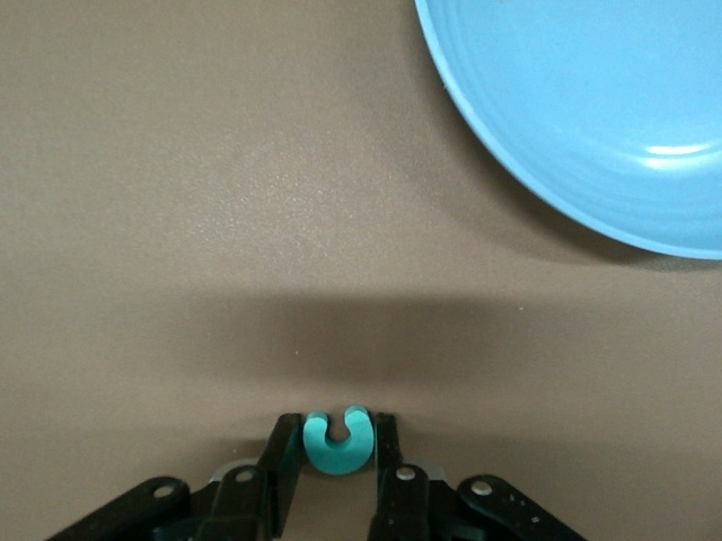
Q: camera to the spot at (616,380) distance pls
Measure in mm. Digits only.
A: 164
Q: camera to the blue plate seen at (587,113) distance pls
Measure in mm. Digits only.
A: 159
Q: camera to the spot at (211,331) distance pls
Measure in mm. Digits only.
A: 157
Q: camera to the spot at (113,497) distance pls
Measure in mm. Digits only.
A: 157
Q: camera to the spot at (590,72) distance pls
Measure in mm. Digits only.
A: 159
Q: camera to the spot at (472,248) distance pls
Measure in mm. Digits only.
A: 160
